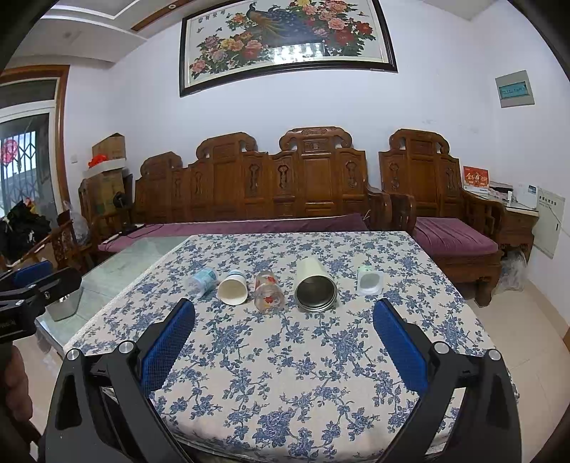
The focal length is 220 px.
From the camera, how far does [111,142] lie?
157.4 centimetres

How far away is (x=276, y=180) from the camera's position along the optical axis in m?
1.56

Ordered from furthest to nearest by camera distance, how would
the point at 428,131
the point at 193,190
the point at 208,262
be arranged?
1. the point at 193,190
2. the point at 428,131
3. the point at 208,262

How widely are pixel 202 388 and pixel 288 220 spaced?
1278 mm

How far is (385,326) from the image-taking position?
0.10 metres

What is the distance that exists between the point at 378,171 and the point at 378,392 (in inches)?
59.51

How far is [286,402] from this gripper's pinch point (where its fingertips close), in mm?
245

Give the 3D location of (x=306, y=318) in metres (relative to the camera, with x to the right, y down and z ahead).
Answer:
(0.048, 0.166, 0.444)

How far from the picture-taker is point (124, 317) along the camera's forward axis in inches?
17.29

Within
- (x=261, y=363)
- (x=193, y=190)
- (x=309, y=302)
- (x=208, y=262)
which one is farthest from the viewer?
(x=193, y=190)

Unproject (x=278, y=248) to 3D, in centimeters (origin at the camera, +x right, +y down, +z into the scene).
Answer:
(-2.1, 2.9, 80.0)

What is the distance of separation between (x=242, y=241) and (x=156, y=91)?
1.93 metres

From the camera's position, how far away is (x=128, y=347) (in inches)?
2.46

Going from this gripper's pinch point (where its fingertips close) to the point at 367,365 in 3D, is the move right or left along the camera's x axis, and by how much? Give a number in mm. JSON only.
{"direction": "right", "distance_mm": 139}

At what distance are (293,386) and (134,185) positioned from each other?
7.865 ft

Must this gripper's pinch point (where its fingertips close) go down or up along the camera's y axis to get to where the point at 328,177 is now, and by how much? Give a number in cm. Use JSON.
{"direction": "up", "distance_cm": 48.1}

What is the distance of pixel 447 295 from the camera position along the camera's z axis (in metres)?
0.43

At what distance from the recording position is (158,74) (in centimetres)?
144.5

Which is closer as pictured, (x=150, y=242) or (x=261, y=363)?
(x=261, y=363)

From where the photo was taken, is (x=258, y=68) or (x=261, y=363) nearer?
(x=261, y=363)

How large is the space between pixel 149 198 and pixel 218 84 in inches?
48.65

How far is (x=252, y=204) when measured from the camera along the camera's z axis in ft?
5.28

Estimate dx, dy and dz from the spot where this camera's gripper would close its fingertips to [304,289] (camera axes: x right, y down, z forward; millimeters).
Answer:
(42, 66, 321)

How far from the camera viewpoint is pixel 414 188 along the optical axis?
1.36m

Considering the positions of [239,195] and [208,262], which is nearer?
[208,262]

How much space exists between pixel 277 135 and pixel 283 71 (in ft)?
1.82

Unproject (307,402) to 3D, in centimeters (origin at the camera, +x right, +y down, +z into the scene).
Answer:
(3.4, 24.1, 25.8)
